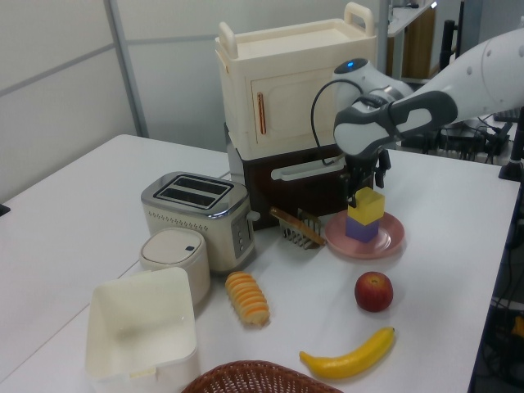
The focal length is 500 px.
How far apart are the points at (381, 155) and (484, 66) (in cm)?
45.8
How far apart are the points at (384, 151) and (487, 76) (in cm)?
44.5
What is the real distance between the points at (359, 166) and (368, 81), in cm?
21.2
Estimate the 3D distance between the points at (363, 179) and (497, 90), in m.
0.463
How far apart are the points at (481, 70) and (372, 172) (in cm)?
45.5
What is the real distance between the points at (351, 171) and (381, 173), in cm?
9.5
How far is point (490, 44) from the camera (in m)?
0.716
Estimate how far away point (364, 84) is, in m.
0.961
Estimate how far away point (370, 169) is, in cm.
113.9
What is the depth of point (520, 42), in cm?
67.0
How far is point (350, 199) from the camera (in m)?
1.157
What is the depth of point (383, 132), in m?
0.857
